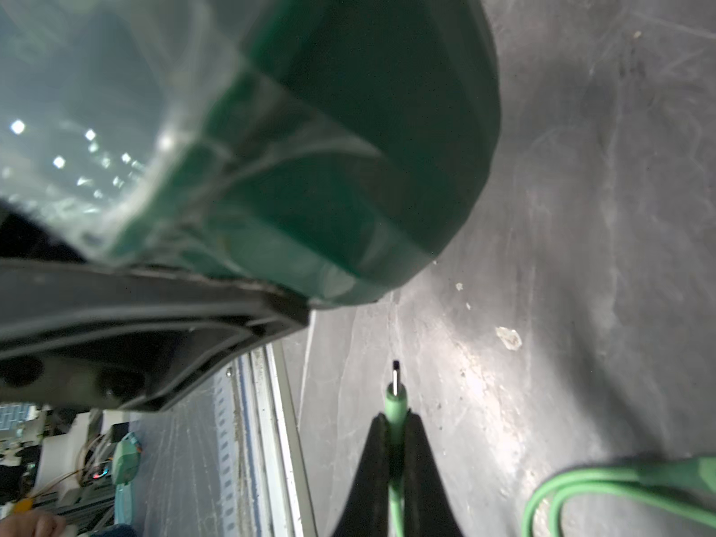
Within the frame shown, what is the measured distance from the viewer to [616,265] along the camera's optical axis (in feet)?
0.36

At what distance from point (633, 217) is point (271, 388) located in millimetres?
280

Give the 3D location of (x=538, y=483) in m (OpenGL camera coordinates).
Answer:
(0.076, -0.085, -0.122)

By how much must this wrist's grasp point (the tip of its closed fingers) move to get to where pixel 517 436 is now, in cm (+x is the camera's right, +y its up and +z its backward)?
(6.1, -2.2, -3.4)

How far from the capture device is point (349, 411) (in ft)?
0.68

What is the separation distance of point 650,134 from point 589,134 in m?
0.02

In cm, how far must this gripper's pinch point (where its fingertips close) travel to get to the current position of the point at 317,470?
15.9

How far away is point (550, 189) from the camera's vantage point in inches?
5.17

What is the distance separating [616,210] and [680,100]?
43 millimetres

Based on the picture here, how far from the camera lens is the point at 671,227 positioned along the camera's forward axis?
9.9 cm

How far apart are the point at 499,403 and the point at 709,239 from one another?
0.324 ft

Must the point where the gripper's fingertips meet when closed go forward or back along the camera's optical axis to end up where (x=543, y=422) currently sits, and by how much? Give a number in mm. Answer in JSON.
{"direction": "forward", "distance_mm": 27}

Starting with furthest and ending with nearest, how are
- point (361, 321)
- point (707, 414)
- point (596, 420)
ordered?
point (361, 321) > point (596, 420) > point (707, 414)

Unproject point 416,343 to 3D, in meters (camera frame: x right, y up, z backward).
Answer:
(0.036, -0.041, -0.175)

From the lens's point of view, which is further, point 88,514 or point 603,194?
point 88,514

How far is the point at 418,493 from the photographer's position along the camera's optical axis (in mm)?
61

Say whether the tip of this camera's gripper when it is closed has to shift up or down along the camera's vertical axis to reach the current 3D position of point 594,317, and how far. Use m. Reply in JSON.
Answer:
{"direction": "up", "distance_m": 0.030}

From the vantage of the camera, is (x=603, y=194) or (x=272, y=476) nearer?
(x=603, y=194)

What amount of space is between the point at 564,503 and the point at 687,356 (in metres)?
0.07

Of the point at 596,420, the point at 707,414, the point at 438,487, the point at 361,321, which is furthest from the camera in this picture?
the point at 361,321

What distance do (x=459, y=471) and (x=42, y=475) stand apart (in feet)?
3.31

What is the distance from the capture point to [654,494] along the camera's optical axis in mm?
96

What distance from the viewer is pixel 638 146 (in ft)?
0.36

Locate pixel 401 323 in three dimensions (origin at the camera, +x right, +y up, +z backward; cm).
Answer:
(2.8, -3.1, -18.5)

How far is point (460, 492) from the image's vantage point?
145 millimetres

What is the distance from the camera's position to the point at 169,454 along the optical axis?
44.1cm

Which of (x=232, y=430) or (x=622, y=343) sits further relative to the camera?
(x=232, y=430)
